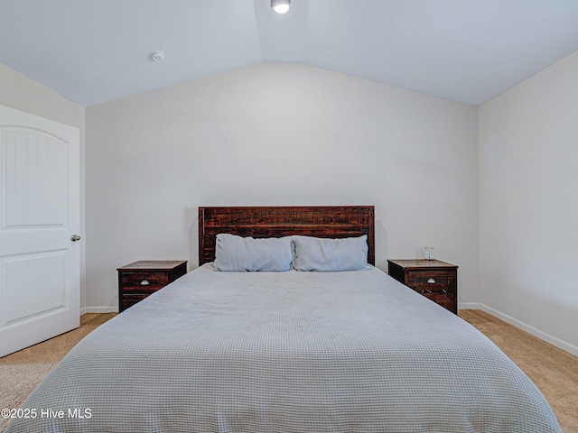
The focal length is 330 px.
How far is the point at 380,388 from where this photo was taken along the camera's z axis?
3.85ft

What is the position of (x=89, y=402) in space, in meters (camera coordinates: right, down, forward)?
(-0.69, 0.65, 1.15)

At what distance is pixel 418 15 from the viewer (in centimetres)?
242

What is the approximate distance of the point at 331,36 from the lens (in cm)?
296

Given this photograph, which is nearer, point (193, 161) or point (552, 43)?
point (552, 43)

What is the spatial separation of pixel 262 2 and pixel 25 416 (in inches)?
114

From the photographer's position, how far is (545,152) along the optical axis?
9.11 ft

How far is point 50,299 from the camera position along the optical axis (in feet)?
9.53

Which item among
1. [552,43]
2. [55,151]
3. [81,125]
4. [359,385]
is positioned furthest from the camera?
[81,125]

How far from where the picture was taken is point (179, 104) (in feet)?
11.8

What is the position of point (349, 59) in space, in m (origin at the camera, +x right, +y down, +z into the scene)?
(0.60, -1.56, 3.28)

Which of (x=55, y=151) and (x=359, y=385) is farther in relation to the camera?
(x=55, y=151)

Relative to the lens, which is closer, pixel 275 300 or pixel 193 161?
pixel 275 300

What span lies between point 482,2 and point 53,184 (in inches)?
143

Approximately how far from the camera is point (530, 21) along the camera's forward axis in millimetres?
2223

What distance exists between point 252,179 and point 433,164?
2.00 m

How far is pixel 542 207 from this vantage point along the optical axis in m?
2.81

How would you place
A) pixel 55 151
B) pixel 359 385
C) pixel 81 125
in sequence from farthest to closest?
pixel 81 125 > pixel 55 151 > pixel 359 385

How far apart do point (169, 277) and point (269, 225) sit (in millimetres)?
1096

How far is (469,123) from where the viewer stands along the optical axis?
3.67 meters

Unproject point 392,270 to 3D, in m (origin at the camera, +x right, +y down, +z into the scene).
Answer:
(1.09, 0.57, 3.47)

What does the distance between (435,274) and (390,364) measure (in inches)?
85.1

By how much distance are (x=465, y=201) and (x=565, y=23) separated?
6.03ft
